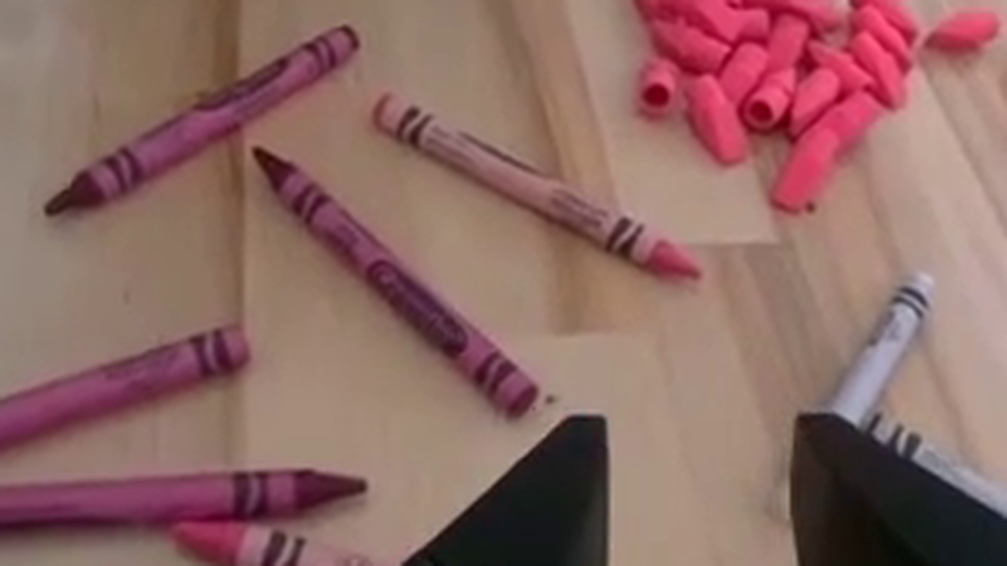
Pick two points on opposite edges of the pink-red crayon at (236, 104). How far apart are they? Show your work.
Real span ≈ 9.0 cm
Edges: (46, 213), (355, 36)
Span in the image = sqrt((355 - 46)^2 + (213 - 36)^2) = 356 px
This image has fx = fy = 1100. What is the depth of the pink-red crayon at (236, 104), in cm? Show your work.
Depth = focal length * real span / span in the image = 1100 * 9.0 / 356 = 27.8 cm
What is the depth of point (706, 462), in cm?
24.2
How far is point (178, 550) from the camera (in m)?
0.204
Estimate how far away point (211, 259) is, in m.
0.245
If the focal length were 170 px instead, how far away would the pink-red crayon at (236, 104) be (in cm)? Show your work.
Depth = focal length * real span / span in the image = 170 * 9.0 / 356 = 4.3 cm
